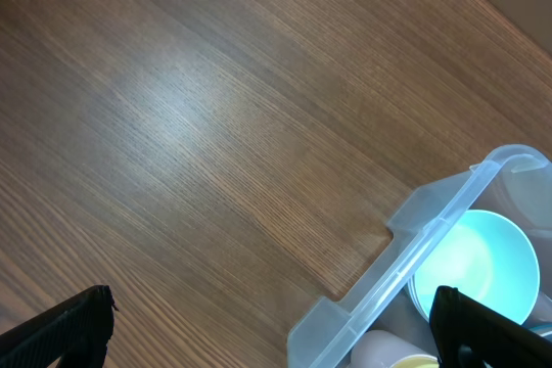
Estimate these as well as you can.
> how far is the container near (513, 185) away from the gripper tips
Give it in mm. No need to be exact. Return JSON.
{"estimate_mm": 270}
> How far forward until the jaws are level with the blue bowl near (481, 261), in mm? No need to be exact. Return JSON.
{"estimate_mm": 203}
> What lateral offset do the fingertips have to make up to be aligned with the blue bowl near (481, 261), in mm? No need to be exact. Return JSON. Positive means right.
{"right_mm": 216}
